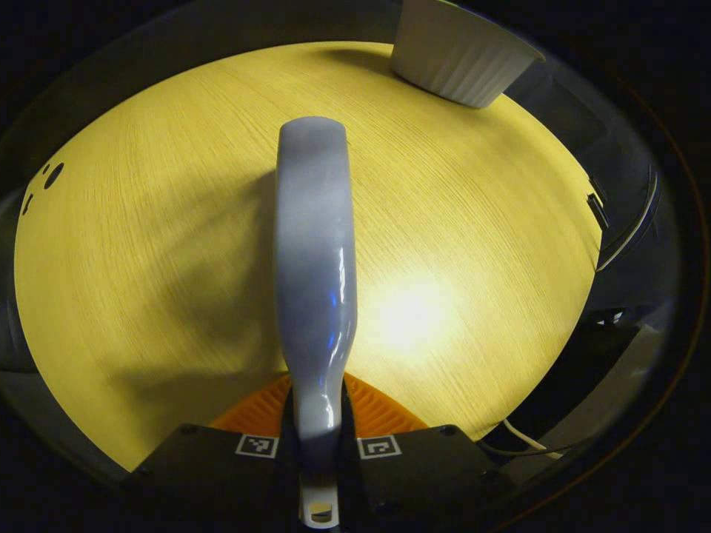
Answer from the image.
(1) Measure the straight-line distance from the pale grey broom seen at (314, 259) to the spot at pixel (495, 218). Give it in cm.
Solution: 18.7 centimeters
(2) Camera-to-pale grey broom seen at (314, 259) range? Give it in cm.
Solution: 7.9 centimeters
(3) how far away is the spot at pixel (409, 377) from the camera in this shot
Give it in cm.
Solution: 15.1 centimeters
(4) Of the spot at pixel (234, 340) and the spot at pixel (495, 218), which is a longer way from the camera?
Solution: the spot at pixel (495, 218)
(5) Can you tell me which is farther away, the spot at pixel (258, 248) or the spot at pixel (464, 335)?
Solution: the spot at pixel (464, 335)
